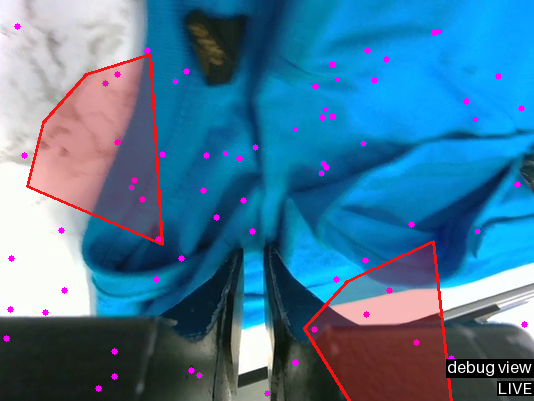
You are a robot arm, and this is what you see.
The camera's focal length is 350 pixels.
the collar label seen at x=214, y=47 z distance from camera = 84 mm
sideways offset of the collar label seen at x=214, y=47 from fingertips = left: 8 mm
